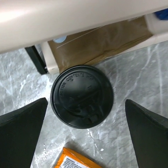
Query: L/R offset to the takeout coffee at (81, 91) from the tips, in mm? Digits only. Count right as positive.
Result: -7
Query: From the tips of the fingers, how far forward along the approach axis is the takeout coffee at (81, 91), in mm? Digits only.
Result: 28
